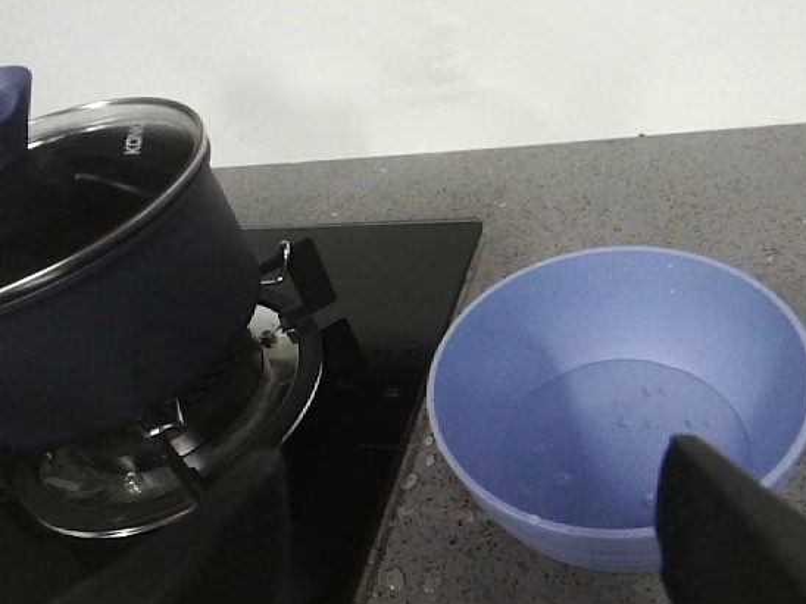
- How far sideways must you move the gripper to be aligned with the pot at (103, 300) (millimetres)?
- From here, 144 millimeters to the left.
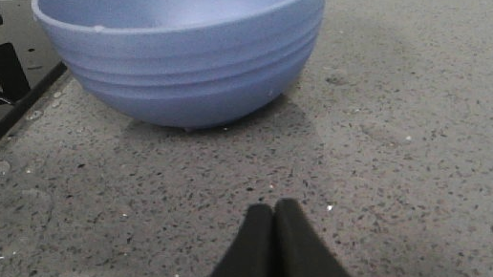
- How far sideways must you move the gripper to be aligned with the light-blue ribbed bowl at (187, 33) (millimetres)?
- From here, 33 millimeters to the left.
